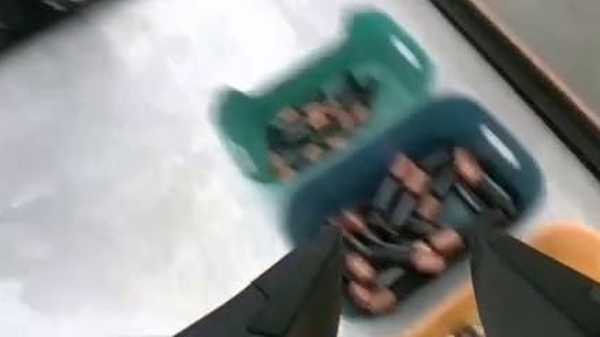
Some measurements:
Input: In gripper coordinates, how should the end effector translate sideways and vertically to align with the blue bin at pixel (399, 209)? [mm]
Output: Right by 13 mm; down by 78 mm.
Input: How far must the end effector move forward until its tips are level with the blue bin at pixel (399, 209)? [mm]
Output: 188 mm.
